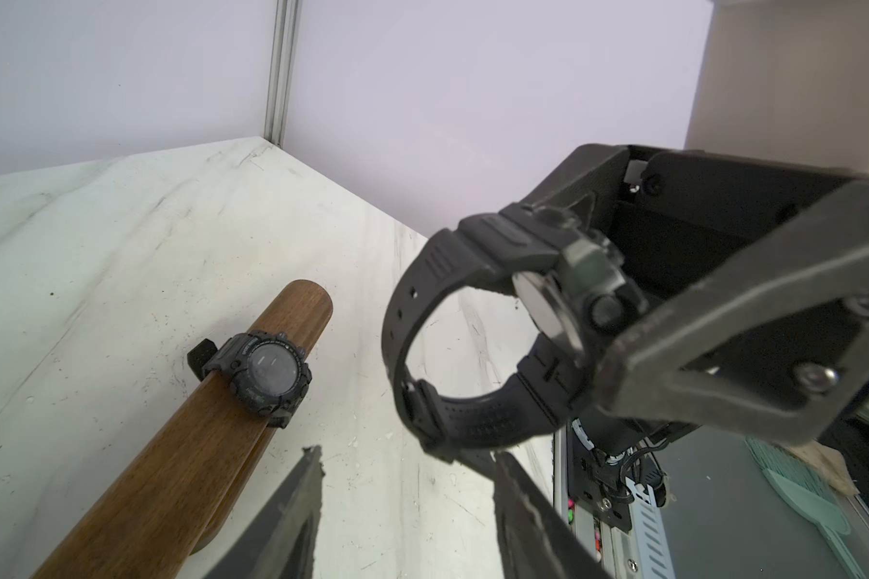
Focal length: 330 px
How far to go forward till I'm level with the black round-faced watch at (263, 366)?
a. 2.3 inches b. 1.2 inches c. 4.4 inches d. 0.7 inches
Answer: c
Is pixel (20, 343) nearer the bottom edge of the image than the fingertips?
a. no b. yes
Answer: a
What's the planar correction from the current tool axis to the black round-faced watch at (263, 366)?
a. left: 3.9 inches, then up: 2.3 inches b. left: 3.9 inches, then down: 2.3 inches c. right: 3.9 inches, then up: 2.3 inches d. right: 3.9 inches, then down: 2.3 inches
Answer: b
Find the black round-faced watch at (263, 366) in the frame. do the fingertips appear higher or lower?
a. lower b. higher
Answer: a
